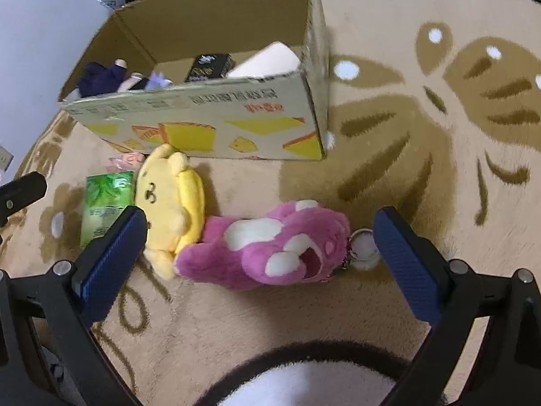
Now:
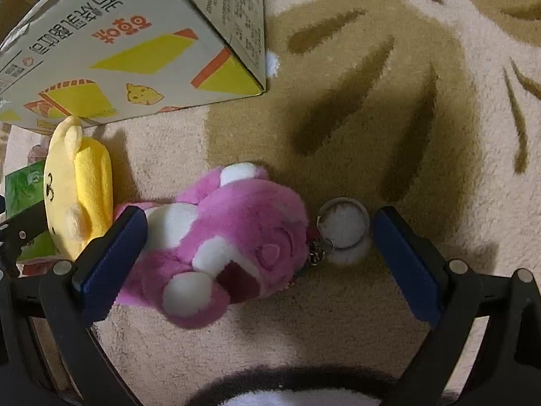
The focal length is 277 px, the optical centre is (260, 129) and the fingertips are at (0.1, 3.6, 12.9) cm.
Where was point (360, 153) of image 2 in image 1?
[380, 203]
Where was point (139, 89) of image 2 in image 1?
[244, 141]
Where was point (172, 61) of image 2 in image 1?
[281, 131]
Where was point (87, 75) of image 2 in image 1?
[215, 124]
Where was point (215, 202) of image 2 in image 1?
[298, 217]
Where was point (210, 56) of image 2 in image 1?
[304, 133]
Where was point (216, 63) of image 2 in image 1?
[305, 137]
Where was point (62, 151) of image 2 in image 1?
[166, 168]
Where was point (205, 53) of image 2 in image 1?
[303, 131]
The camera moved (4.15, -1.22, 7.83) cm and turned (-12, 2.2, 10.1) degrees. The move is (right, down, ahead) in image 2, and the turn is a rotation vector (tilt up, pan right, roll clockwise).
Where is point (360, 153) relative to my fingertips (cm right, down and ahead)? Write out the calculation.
Match in image 1: (380, 203)
Lens distortion: too large to triangulate
Estimated depth ≈ 12.2 cm
Right of the camera ≈ 4.6 cm
Down from the camera ≈ 1.1 cm
From the fingertips = (right, down, depth) - fingertips = (4.6, 1.1, 12.2) - (0.1, 3.6, 12.9) = (4.5, -2.5, -0.7) cm
Would closing now pinch that exact spot? no
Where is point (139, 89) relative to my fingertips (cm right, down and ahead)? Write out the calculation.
Match in image 1: (244, 141)
Lens distortion: too large to triangulate
Estimated depth ≈ 13.7 cm
Right of the camera ≈ -6.5 cm
Down from the camera ≈ -2.1 cm
From the fingertips = (right, down, depth) - fingertips = (-6.5, -2.1, 13.7) - (0.1, 3.6, 12.9) = (-6.6, -5.7, 0.8) cm
Would closing now pinch that exact spot? no
